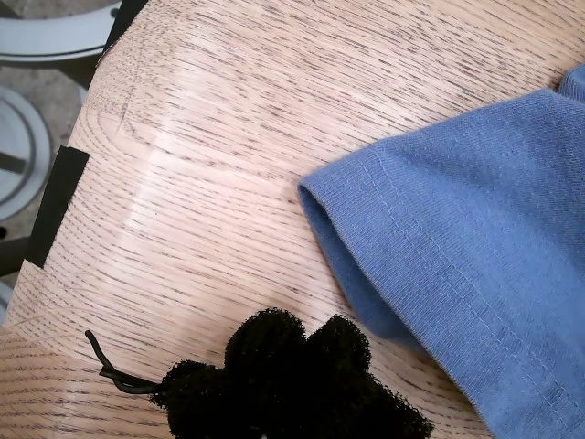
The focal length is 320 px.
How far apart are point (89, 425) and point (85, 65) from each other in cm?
11.3

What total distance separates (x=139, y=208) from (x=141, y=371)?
5.1cm

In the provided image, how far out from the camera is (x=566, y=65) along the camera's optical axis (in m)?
0.12

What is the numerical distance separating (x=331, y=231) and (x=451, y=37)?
8.4 cm

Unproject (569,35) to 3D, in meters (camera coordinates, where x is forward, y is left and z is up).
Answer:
(0.122, -0.109, 0.070)

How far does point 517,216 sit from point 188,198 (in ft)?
0.36

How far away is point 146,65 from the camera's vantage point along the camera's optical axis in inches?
4.03

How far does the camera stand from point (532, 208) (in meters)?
0.11

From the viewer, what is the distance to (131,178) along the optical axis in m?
0.10

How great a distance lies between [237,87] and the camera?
10.5 cm

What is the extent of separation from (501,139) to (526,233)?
0.03m

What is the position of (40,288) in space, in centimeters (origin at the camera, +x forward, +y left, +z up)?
(9.8, 7.7, -2.3)

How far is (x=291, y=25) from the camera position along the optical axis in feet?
0.35

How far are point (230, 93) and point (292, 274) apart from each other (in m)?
0.06

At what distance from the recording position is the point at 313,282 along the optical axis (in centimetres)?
10.6

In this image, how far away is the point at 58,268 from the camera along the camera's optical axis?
9.9 cm

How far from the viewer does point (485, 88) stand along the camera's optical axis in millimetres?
117

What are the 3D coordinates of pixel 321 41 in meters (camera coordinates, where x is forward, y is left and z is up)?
(0.109, -0.011, 0.059)
